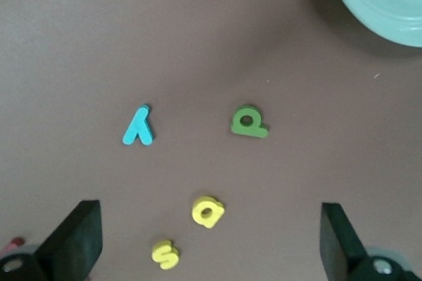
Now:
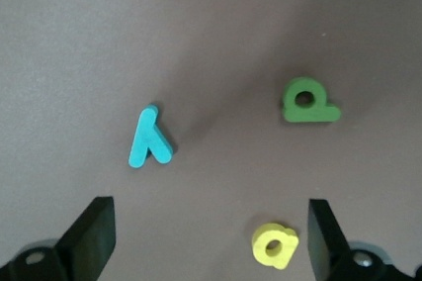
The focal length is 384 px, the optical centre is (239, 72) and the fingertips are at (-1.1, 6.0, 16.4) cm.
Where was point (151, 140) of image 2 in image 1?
[141, 128]
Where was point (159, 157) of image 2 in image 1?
[144, 140]
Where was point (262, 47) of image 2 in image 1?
[226, 82]
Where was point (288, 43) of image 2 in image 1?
[243, 82]
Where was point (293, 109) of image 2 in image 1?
[237, 125]
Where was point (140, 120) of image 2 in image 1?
[136, 114]
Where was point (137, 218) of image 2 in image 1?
[120, 178]
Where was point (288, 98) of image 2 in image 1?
[236, 117]
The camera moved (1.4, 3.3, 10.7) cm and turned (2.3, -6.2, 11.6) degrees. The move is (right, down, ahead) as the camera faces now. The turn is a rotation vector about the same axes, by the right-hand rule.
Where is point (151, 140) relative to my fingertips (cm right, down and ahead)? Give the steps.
In image 1: (141, 128)
Lens distortion: small
Without the rotation = (141, 128) rotated by (-2.3, 6.2, -11.6) degrees = (198, 157)
Disparity in x = 198 - 151 = 47 px
Pixels from centre = 198 - 239 = -41 px
Depth = (focal length * move right - pixels from centre * move ahead) / disparity = (384 * 1.4 - (-41) * 10.7) / 47 = (537.6 - (-438.7)) / 47 = 976.3 / 47 = 20.8 cm
Right of the camera = (x - centre x) * depth / focal length = (151 - 239) * 20.8 / 384 = -4.8 cm
Down from the camera = (y - centre y) * depth / focal length = (140 - 72) * 20.8 / 384 = 3.7 cm
From the fingertips = (right, down, depth) - fingertips = (-4.8, 3.7, 20.8) - (-1.1, 6.0, 16.4) = (-3.7, -2.3, 4.4) cm
Between the fingers? no
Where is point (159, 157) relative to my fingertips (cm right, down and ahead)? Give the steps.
In image 1: (144, 140)
Lens distortion: small
Without the rotation = (144, 140) rotated by (-2.3, 6.2, -11.6) degrees = (203, 168)
Disparity in x = 203 - 159 = 44 px
Pixels from centre = 203 - 239 = -36 px
Depth = (focal length * move right - pixels from centre * move ahead) / disparity = (384 * 1.4 - (-36) * 10.7) / 44 = (537.6 - (-385.2)) / 44 = 922.8 / 44 = 21.0 cm
Right of the camera = (x - centre x) * depth / focal length = (159 - 239) * 21.0 / 384 = -4.4 cm
Down from the camera = (y - centre y) * depth / focal length = (157 - 72) * 21.0 / 384 = 4.6 cm
From the fingertips = (right, down, depth) - fingertips = (-4.4, 4.6, 21.0) - (-1.1, 6.0, 16.4) = (-3.3, -1.4, 4.6) cm
Between the fingers? no
